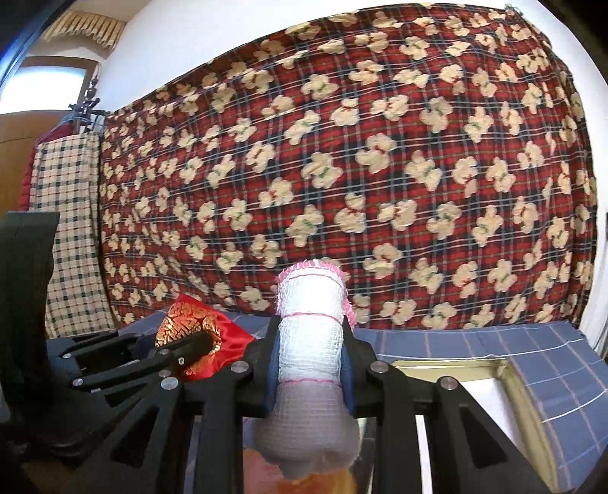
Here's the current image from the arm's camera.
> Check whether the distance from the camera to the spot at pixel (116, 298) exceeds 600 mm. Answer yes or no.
Yes
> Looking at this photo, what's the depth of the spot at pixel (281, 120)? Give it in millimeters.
Approximately 442 mm
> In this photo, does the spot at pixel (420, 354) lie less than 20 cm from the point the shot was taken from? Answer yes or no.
No
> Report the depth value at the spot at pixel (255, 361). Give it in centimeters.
Approximately 8.2 cm
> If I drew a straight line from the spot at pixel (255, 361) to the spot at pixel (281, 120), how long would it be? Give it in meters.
Approximately 0.501 m
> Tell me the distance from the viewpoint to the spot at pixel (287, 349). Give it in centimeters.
Approximately 9.4 cm
